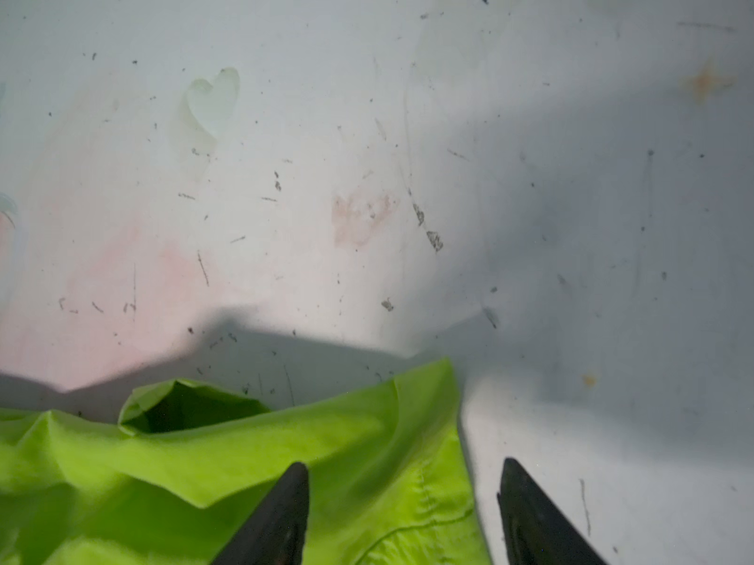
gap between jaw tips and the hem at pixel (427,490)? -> 41 millimetres.
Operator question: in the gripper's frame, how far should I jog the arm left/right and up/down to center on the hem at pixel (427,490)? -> 13 millimetres to the right, then 34 millimetres down.
